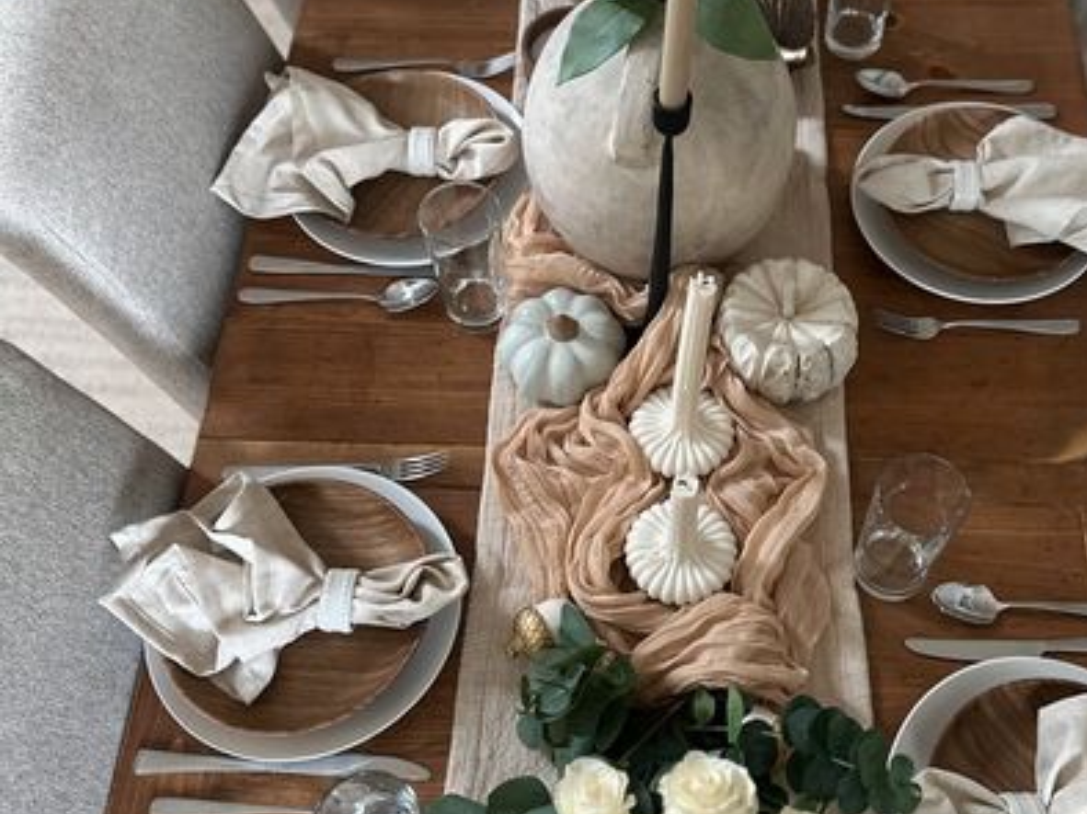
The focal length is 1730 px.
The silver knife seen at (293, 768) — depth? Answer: 1.41 m
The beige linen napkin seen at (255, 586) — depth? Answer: 1.44 m
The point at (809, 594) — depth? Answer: 1.47 m
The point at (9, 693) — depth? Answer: 1.43 m
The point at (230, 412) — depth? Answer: 1.61 m
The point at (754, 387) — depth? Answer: 1.56 m
